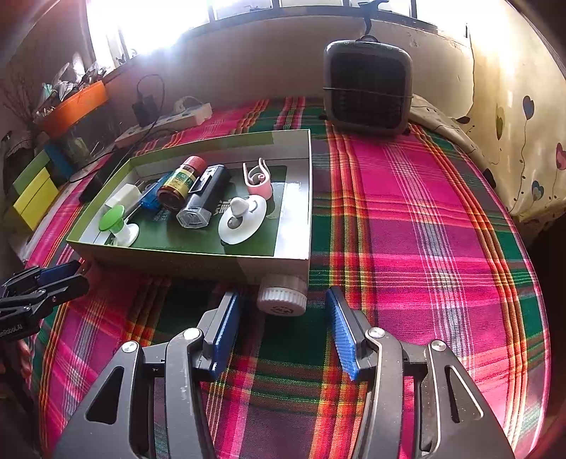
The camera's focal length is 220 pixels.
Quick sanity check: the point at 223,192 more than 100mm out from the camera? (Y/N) Y
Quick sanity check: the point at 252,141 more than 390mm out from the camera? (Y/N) N
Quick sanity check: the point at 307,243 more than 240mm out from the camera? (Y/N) N
